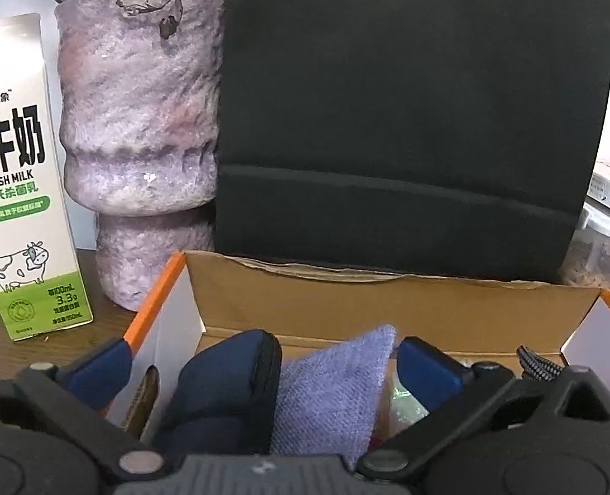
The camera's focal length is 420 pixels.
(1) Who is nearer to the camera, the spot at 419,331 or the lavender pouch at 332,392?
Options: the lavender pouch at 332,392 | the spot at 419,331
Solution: the lavender pouch at 332,392
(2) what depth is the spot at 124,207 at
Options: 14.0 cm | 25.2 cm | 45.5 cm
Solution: 25.2 cm
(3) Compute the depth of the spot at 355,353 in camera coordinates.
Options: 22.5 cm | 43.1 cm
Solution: 22.5 cm
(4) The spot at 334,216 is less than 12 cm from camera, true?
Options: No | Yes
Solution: No
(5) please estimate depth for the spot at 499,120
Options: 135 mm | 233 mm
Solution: 233 mm
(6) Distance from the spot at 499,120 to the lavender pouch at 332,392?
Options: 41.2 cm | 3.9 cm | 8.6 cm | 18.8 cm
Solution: 18.8 cm
